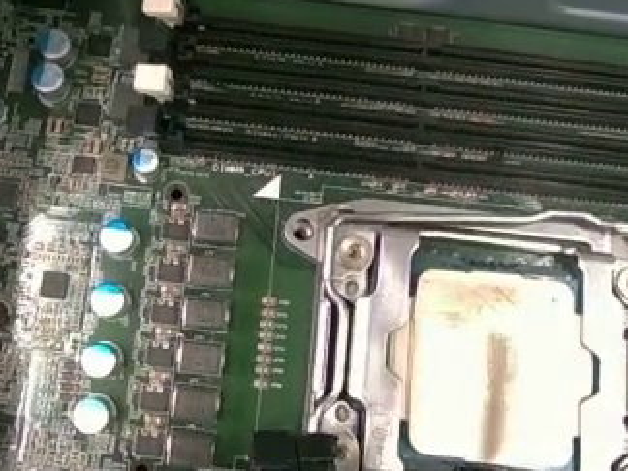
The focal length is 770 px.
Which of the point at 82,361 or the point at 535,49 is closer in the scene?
the point at 82,361

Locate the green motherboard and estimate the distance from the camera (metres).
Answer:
[16, 144], 0.187 metres

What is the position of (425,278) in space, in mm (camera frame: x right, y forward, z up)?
(26, 188, -10)

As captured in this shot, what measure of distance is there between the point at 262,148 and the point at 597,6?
0.10m

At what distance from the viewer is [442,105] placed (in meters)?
0.20

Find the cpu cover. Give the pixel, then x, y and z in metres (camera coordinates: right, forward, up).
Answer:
(351, 340), at (0.008, 0.186, -0.024)

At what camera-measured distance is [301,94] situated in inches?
7.75

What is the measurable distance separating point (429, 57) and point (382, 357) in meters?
0.08

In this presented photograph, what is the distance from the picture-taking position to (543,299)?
0.625 feet

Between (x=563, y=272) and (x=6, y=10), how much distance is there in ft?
0.51

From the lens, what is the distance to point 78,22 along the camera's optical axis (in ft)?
0.64

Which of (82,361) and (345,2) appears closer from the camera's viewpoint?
(82,361)

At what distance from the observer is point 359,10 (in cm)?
20.3

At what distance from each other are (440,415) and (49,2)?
142mm

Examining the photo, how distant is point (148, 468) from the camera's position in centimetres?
18.1

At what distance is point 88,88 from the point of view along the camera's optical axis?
192 millimetres

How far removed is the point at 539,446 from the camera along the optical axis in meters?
0.18

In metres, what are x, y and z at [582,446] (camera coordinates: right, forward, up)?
(0.061, 0.187, -0.048)
